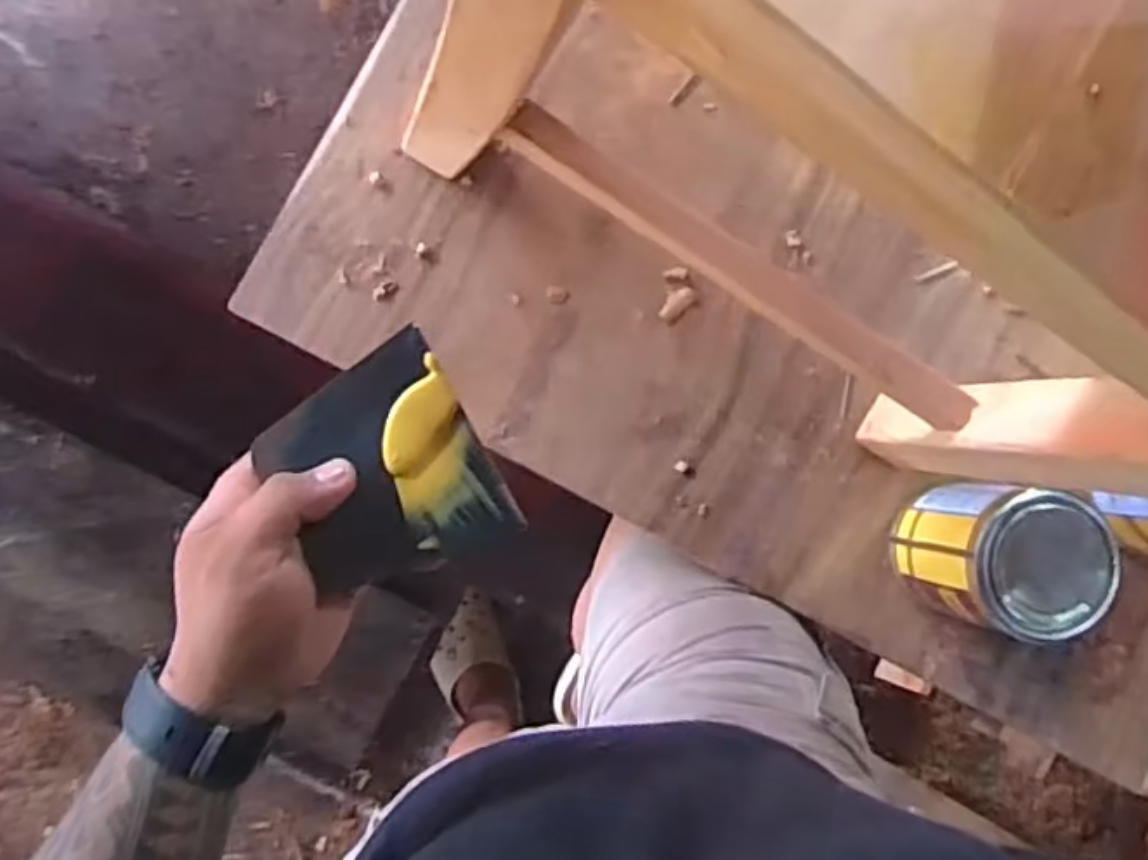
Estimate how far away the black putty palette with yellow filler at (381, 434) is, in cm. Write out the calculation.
Endpoints: (394, 334), (507, 538)
Actual size ≈ 11.0 cm
Apparent size = √((507 - 394)² + (538 - 334)²) = 233 px
Focal length ≈ 970 px
Distance = focal length · actual size / apparent size = 970 · 11.0 / 233 = 45.8 cm
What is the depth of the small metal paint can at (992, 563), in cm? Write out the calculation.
Endpoints: (891, 542), (1123, 576)
Actual size ≈ 17.2 cm
Apparent size = √((1123 - 891)² + (576 - 542)²) = 234 px
Distance = focal length · actual size / apparent size = 970 · 17.2 / 234 = 71.3 cm
